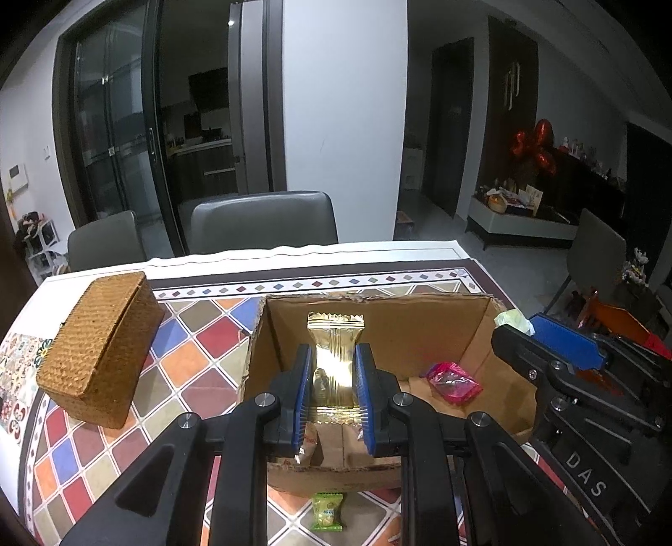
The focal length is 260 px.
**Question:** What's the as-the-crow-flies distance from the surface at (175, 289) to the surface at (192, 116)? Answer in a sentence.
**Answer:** I get 346.3 centimetres.

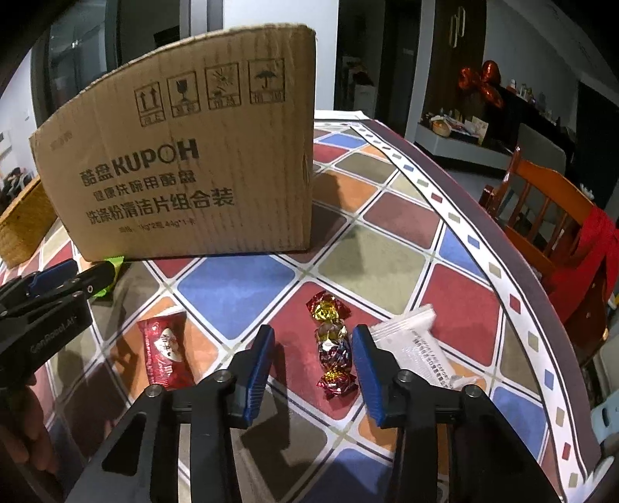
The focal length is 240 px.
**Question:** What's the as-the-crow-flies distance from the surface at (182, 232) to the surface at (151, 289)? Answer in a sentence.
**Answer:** I get 5.3 centimetres.

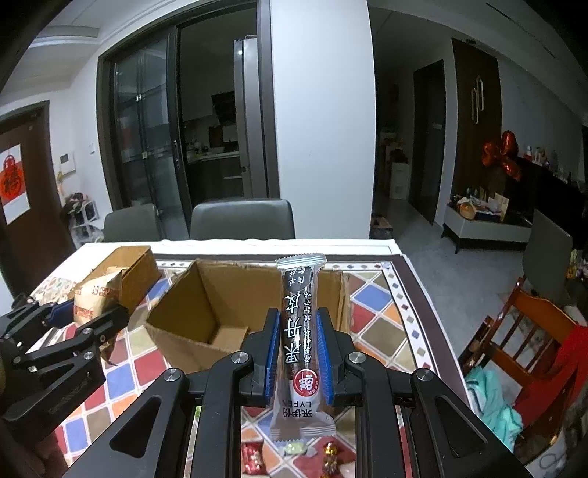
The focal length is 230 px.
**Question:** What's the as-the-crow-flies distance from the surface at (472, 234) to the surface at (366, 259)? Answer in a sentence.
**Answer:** I get 192.8 centimetres.

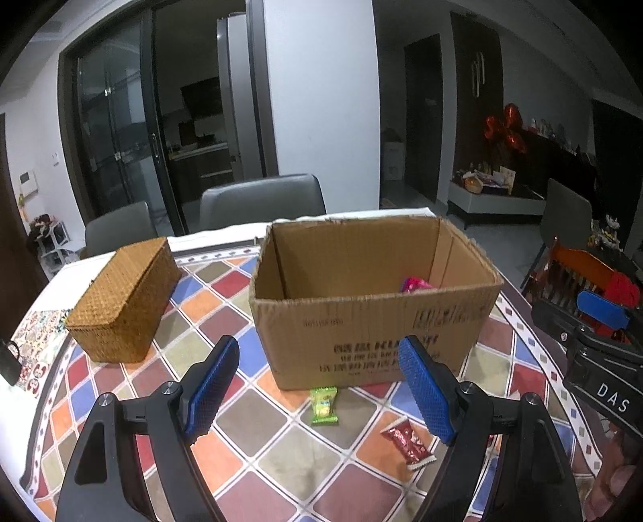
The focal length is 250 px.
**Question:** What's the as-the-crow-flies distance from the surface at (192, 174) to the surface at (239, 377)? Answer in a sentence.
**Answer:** I get 344.1 centimetres.

